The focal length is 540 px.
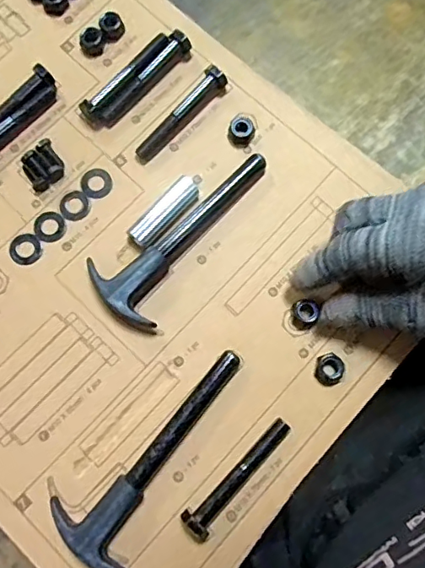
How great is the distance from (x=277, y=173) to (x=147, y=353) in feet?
0.455

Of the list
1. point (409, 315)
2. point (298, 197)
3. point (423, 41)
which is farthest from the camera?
point (423, 41)

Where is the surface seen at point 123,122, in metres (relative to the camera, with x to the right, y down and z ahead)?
(-0.059, -0.106, 0.350)

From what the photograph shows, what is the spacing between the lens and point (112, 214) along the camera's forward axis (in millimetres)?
338

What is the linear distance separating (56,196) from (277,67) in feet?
0.581

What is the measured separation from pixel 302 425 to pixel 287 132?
0.598 ft

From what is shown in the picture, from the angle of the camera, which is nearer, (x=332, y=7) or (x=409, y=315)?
(x=409, y=315)

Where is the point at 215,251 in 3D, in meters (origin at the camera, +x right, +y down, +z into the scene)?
(0.002, -0.020, 0.331)

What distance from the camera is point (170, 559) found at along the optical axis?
29.2 cm

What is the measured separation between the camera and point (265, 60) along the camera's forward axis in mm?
374

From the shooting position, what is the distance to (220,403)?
31.3 cm

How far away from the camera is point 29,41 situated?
14.30 inches

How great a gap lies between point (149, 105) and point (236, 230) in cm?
10.4

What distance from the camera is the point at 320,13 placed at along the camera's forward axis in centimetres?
38.3

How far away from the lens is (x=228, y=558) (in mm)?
295

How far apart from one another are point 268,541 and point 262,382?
9.2cm

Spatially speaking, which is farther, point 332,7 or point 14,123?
point 332,7

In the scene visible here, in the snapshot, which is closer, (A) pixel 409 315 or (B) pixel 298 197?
(A) pixel 409 315

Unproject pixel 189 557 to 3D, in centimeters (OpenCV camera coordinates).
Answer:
(-1.2, 14.6, 29.2)

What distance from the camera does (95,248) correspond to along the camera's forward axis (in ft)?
1.092

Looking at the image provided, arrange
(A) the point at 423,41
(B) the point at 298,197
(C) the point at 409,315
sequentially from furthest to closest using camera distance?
(A) the point at 423,41 → (B) the point at 298,197 → (C) the point at 409,315

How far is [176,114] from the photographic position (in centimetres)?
35.1

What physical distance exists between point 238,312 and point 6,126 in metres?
0.189
